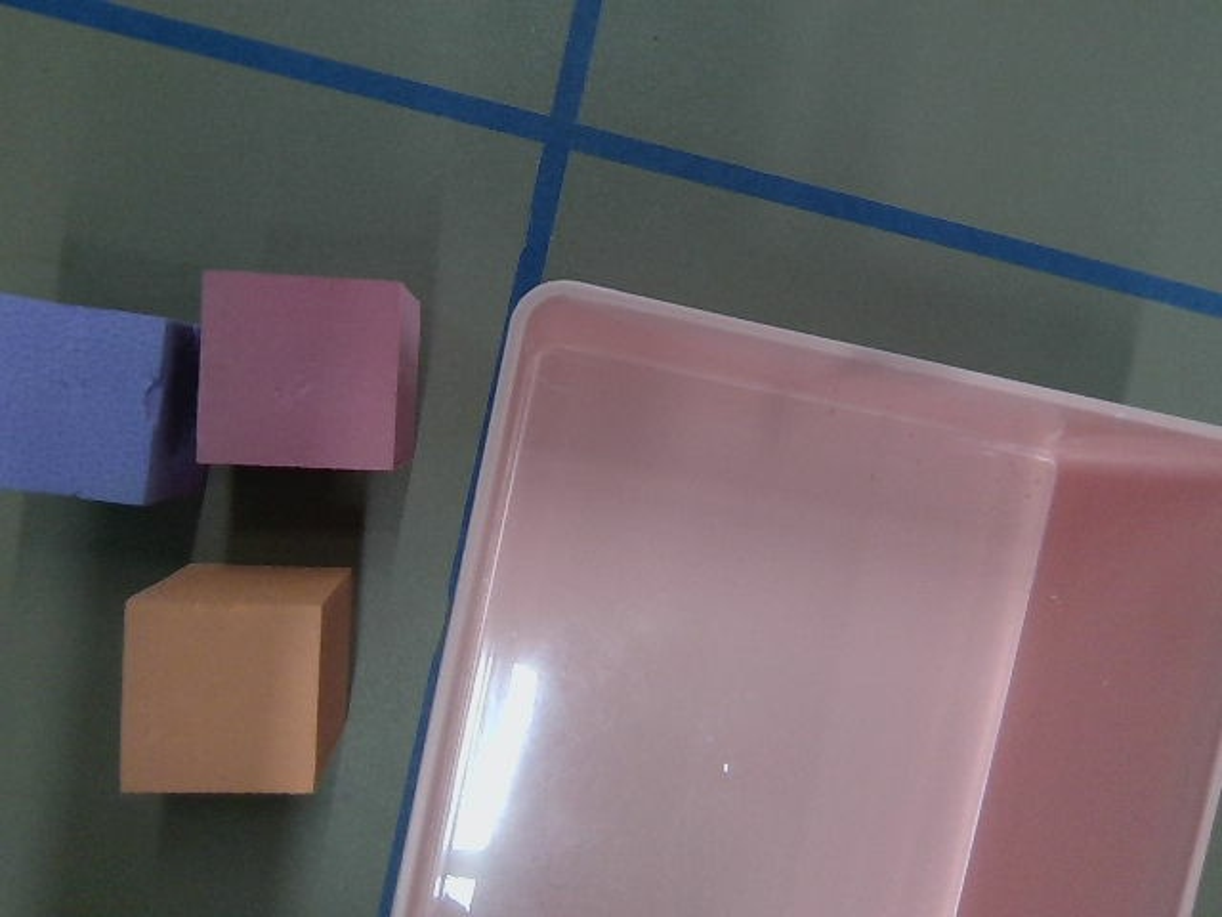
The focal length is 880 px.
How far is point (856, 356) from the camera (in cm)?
25.0
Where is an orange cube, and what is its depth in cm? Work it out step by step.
Position in the image: (235, 650)
Endpoints: (233, 791), (239, 565)
Size in pixels = √((239 − 233)² + (791 − 565)²) = 226 px
Actual size ≈ 7.9 cm
Depth = focal length × actual size ÷ size in pixels = 880 × 7.9 ÷ 226 = 30.8 cm
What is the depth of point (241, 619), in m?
0.279
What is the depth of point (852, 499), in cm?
35.8
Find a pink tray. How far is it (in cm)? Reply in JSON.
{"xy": [833, 629], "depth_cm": 36.0}
